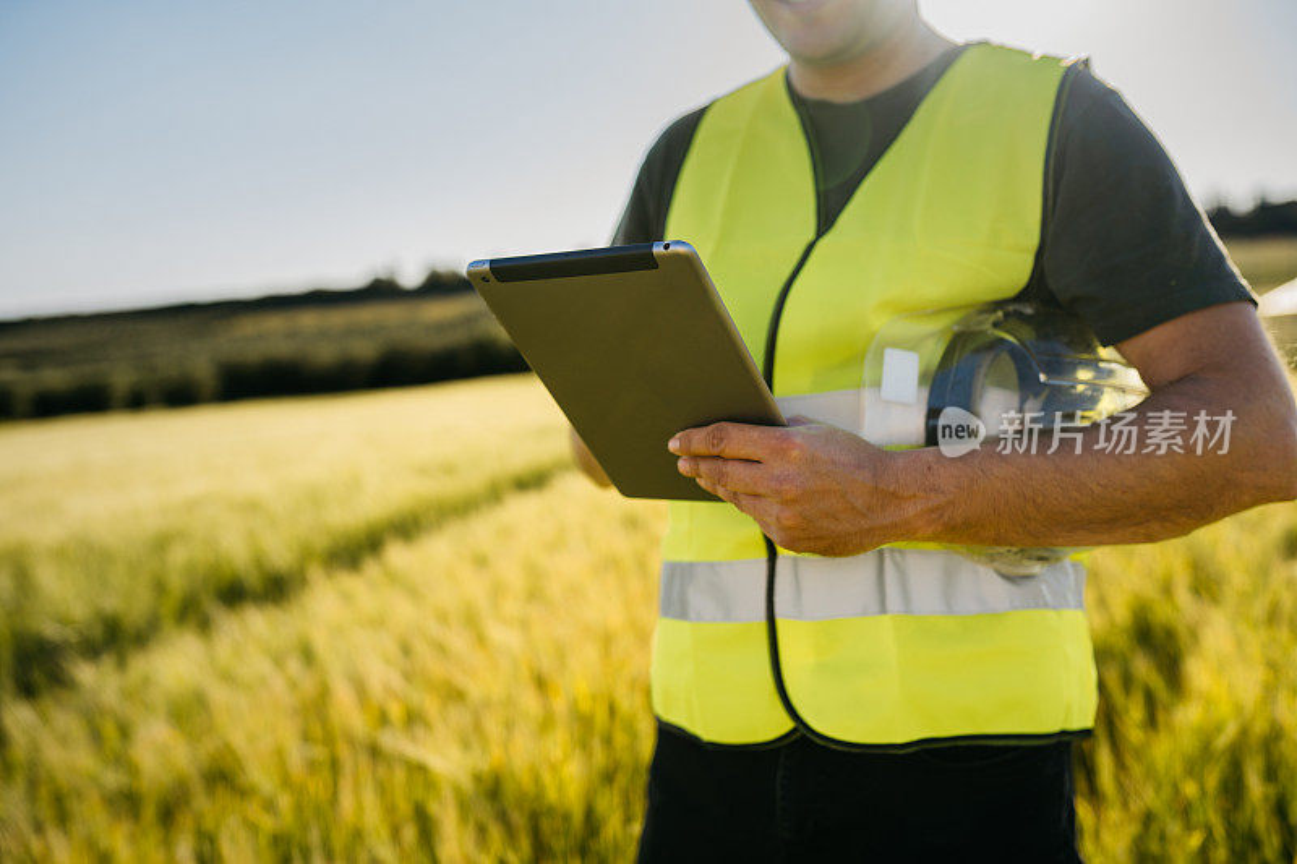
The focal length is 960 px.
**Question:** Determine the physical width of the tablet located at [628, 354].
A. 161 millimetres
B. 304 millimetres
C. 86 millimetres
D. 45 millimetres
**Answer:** A

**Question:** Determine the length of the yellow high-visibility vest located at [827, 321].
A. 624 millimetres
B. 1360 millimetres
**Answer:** A

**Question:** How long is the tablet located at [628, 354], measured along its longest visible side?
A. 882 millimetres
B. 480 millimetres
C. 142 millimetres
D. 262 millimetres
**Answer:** D

